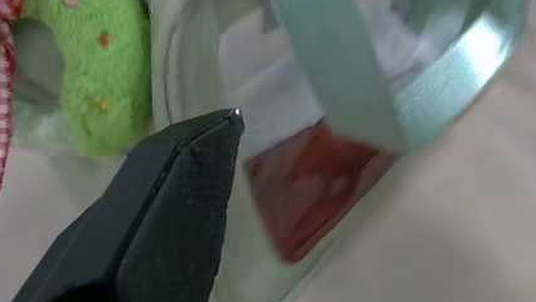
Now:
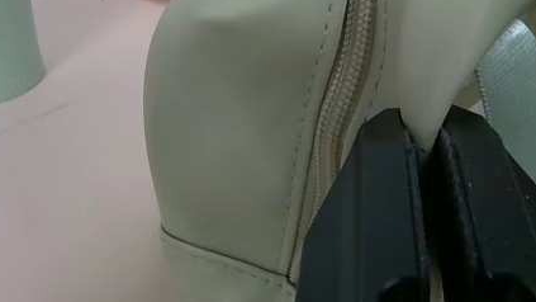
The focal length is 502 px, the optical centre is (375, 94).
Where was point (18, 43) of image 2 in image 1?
out of view
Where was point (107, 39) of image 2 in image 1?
out of view
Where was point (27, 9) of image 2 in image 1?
out of view
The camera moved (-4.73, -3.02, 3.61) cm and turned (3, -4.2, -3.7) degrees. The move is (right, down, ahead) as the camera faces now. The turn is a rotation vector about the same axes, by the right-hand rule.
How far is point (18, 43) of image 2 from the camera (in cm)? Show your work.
Same point in image 1: out of view, so can't triangulate
Depth ≈ 28.3 cm
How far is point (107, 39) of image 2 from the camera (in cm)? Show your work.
Same point in image 1: out of view, so can't triangulate
Depth ≈ 34.2 cm
